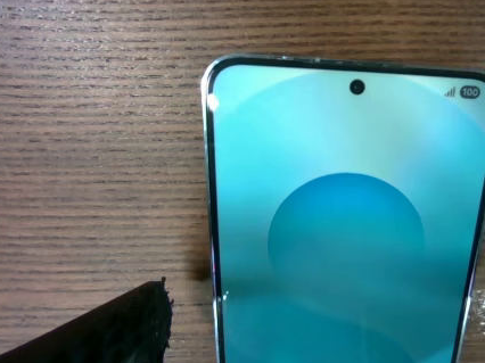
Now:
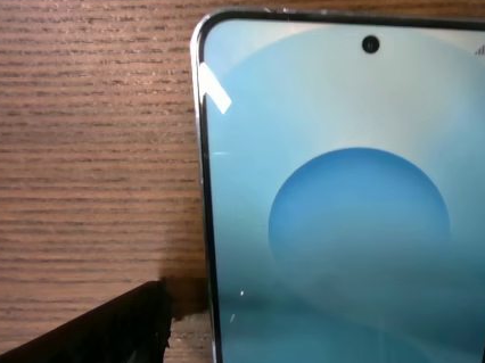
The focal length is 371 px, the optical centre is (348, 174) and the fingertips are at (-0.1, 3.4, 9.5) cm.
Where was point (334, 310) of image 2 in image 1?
[326, 311]
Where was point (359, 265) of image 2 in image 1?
[347, 273]
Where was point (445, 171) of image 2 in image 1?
[420, 193]
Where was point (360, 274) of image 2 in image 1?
[348, 280]
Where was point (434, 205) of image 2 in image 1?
[412, 222]
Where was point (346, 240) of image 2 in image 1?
[336, 251]
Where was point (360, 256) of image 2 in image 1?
[348, 265]
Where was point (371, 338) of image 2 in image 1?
[354, 334]
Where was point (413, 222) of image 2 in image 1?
[394, 237]
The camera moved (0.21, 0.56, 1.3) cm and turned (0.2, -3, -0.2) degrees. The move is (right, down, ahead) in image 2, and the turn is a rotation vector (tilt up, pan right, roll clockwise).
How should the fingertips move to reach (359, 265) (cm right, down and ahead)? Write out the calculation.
In image 1: (347, 273)
Lens distortion: small, but the shift is too small to rely on once the turn is undone
Depth by eye ≈ 8.5 cm
Right of the camera = (x - centre x) · depth / focal length = (359 - 348) · 8.5 / 371 = 0.3 cm
Down from the camera = (y - centre y) · depth / focal length = (265 - 174) · 8.5 / 371 = 2.1 cm
Offset = (right, down, depth) - fingertips = (0.3, 2.1, 8.5) - (-0.1, 3.4, 9.5) = (0.4, -1.3, -1.0) cm
Between the fingers? maybe
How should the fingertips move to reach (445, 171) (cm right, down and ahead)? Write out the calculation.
In image 1: (420, 193)
Lens distortion: small
Without the rotation = (420, 193) rotated by (-0.2, 3, 0.2) degrees = (440, 195)
Parallax in y = 195 - 171 = 24 px
Pixels from centre = 195 - 174 = 21 px
Depth = (focal length · move down - pixels from centre · move ahead) / parallax = (371 · 0.56 - 21 · 1.3) / 24 = (207.76 - 27.3) / 24 = 180.46 / 24 = 7.5 cm
Right of the camera = (x - centre x) · depth / focal length = (445 - 348) · 7.5 / 371 = 2.0 cm
Down from the camera = (y - centre y) · depth / focal length = (171 - 174) · 7.5 / 371 = -0.1 cm
Offset = (right, down, depth) - fingertips = (2.0, -0.1, 7.5) - (-0.1, 3.4, 9.5) = (2.1, -3.5, -2.0) cm
Between the fingers? no
